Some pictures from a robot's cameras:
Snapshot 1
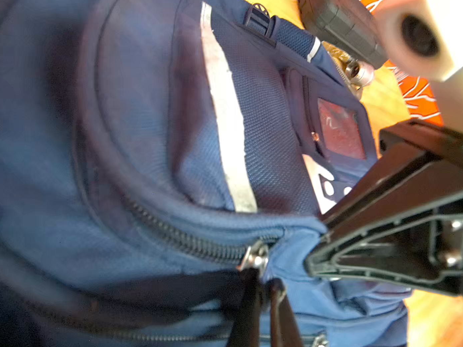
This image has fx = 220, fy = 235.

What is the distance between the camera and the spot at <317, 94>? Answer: ~0.245 m
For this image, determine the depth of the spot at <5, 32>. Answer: ~0.105 m
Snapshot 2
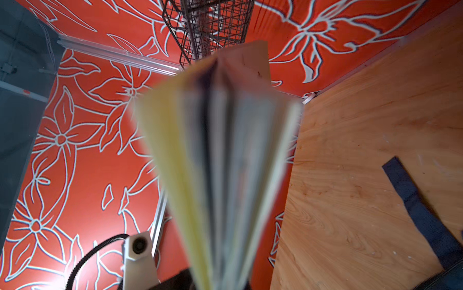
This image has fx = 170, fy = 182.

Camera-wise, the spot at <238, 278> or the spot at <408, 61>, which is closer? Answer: the spot at <238, 278>
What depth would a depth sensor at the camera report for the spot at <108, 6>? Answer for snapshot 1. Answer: ~0.111 m
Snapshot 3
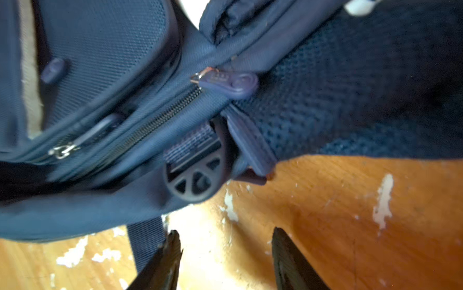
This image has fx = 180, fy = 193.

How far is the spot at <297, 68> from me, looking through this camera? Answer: ~0.072 m
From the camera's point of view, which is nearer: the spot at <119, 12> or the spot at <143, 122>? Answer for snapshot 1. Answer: the spot at <143, 122>
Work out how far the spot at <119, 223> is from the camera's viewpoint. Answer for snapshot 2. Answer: ~0.608 m
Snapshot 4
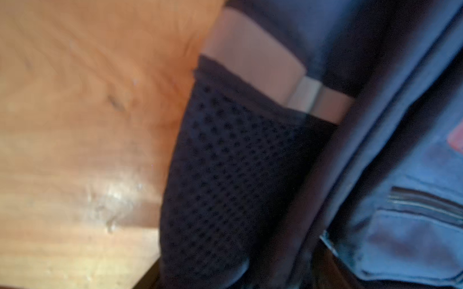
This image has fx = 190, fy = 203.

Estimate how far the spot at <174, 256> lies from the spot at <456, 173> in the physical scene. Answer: ~0.127 m
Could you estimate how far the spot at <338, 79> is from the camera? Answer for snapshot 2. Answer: ~0.480 m
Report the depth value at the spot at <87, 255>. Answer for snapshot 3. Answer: ~0.155 m
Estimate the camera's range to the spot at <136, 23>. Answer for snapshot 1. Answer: ~0.115 m
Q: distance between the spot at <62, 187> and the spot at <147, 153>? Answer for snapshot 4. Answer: ~0.038 m
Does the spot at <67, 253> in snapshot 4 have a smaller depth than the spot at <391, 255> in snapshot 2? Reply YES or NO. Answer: YES
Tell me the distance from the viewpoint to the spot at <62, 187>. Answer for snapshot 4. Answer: ~0.091 m
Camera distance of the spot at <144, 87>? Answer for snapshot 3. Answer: ~0.095 m
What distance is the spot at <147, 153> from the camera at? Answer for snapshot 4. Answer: ~0.093 m
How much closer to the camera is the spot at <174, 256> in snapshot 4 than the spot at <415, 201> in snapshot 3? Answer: 0.031 m
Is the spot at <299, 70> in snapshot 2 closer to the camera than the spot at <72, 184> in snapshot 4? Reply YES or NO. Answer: NO
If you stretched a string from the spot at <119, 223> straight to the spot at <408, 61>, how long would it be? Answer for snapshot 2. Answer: ~0.853 m
